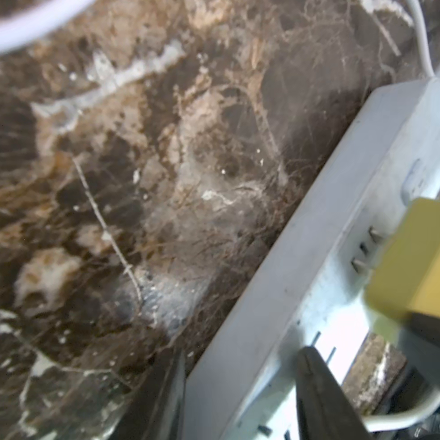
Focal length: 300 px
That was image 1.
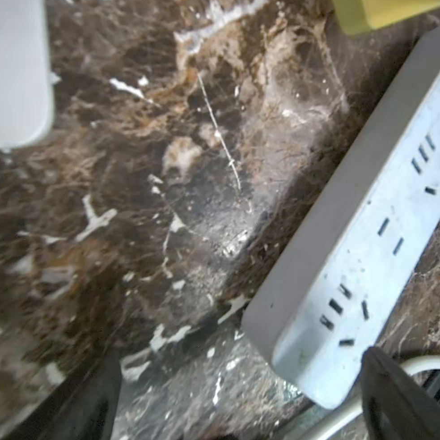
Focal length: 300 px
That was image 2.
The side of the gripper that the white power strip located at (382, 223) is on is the right.
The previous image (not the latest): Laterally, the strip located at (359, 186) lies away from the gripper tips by 0.044 m to the right.
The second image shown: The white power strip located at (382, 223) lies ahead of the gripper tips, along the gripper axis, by 0.038 m.
